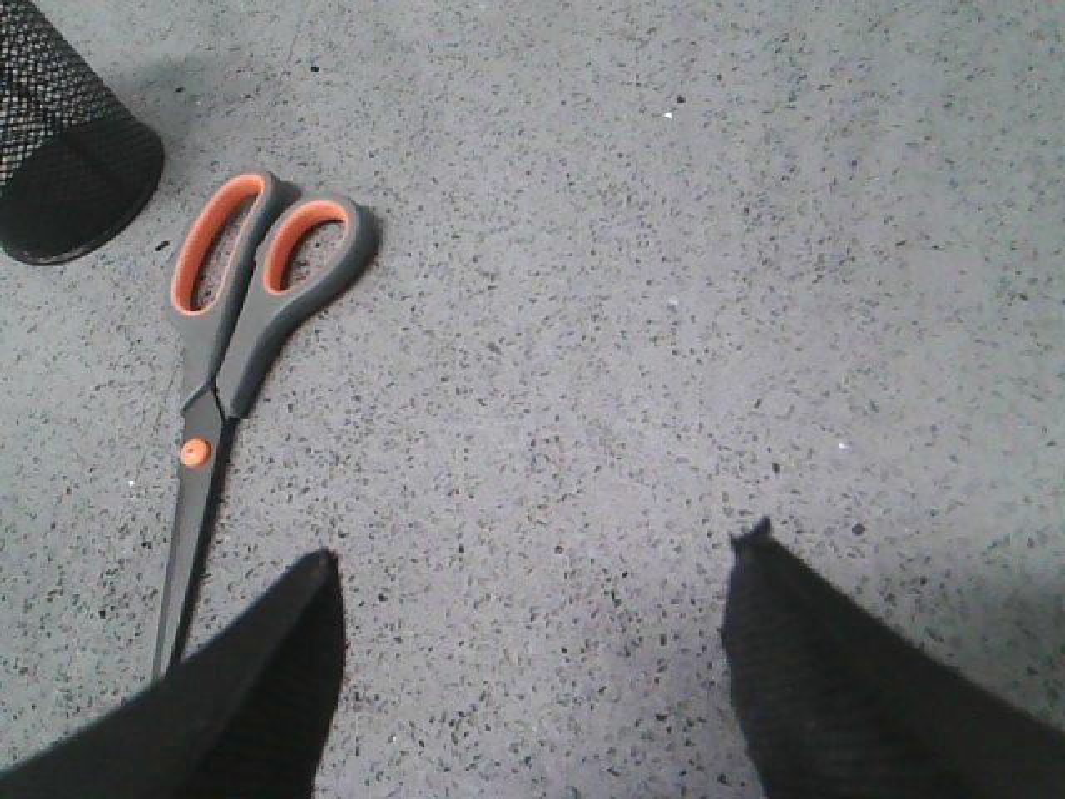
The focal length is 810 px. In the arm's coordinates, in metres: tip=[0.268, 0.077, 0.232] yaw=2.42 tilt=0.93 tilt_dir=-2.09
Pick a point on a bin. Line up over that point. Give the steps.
Bin: pixel (65, 140)
Spot straight below the gripper: (663, 722)
Error right in the image ≈ -0.201 m
Error up in the image ≈ 0.220 m
Image right, in the arm's axes = (cos(yaw), sin(yaw)) = (cos(2.42), sin(2.42)) = (-0.751, 0.661)
Image up, in the arm's axes = (-sin(yaw), cos(yaw)) = (-0.661, -0.751)
Move = error right × image right + error up × image up = -0.201 × (-0.751, 0.661) + 0.220 × (-0.661, -0.751) = (0.006, -0.298) m
New position = tip + move = (0.268, 0.077) + (0.006, -0.298) = (0.274, -0.221) m
Length of the move = √(0.006² + (-0.298)²) = 0.298 m
Lined up before the move (within 0.02 m)? 0.298 ≥ 0.02, so no
